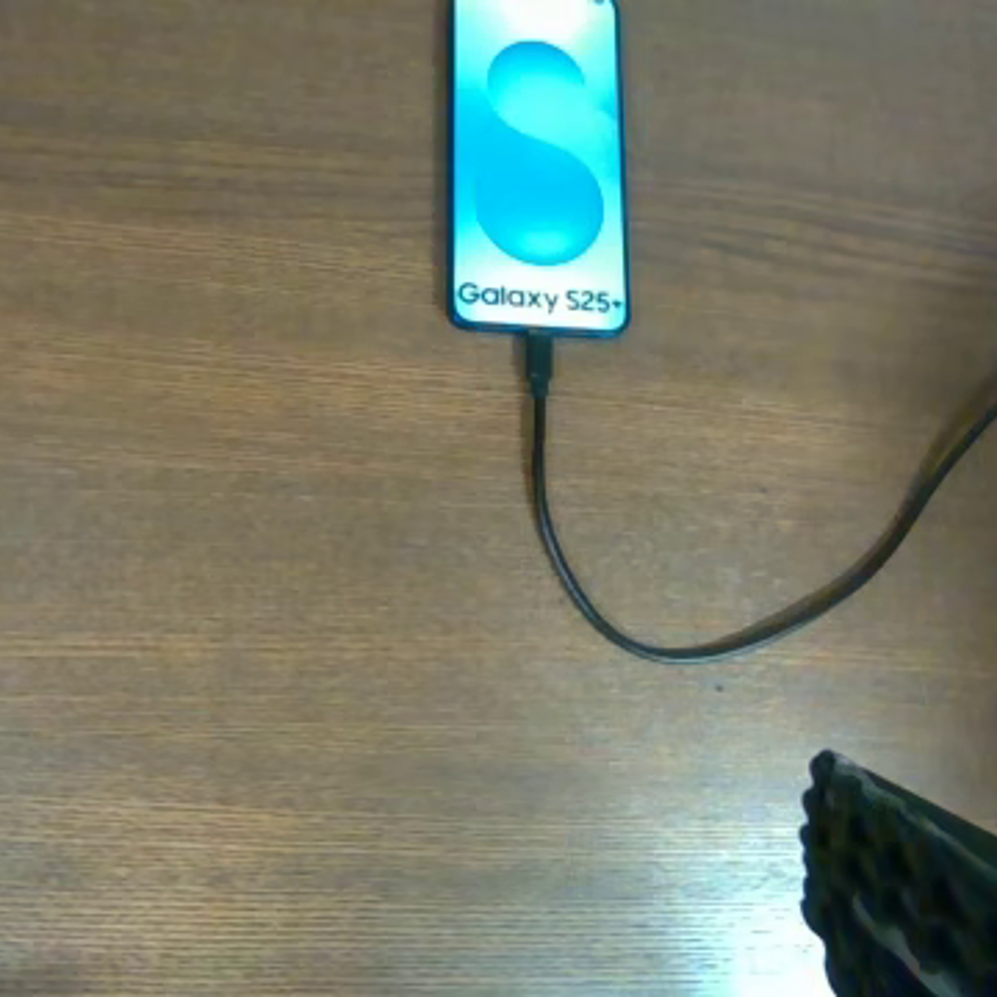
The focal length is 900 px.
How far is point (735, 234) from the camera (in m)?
0.40
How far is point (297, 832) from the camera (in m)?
0.33
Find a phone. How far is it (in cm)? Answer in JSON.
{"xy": [538, 175], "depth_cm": 37.3}
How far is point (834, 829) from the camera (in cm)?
9.1
